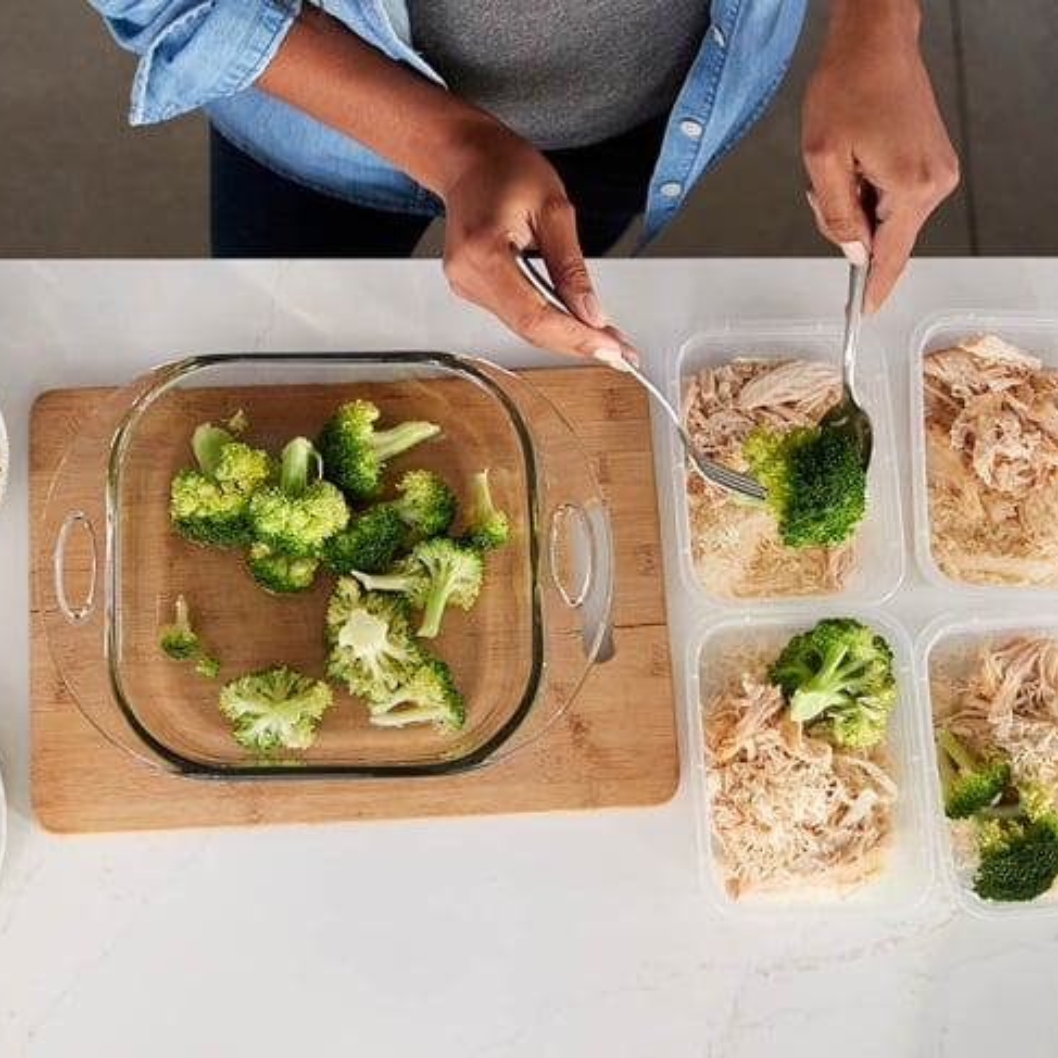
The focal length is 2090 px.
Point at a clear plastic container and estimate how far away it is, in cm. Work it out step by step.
Location: (902, 750)
Endpoints: (731, 613), (896, 913)
Apparent size = sqrt((896 - 731)^2 + (913 - 613)^2) = 342 px
True size ≈ 16.7 cm
Depth = focal length * true size / apparent size = 2090 * 16.7 / 342 = 102.1 cm
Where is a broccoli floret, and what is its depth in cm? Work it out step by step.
Location: (837, 681)
Endpoints: (804, 633), (878, 739)
Apparent size = sqrt((878 - 804)^2 + (739 - 633)^2) = 129 px
True size ≈ 6.2 cm
Depth = focal length * true size / apparent size = 2090 * 6.2 / 129 = 100.4 cm
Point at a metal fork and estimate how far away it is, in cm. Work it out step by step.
Location: (670, 409)
Endpoints: (513, 248), (759, 500)
Apparent size = sqrt((759 - 513)^2 + (500 - 248)^2) = 352 px
True size ≈ 17.0 cm
Depth = focal length * true size / apparent size = 2090 * 17.0 / 352 = 100.9 cm
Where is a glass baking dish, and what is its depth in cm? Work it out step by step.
Location: (261, 626)
Endpoints: (35, 578), (609, 552)
Apparent size = sqrt((609 - 35)^2 + (578 - 552)^2) = 575 px
True size ≈ 28.1 cm
Depth = focal length * true size / apparent size = 2090 * 28.1 / 575 = 102.1 cm
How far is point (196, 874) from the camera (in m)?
1.020
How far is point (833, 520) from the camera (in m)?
0.977
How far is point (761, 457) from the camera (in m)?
0.994
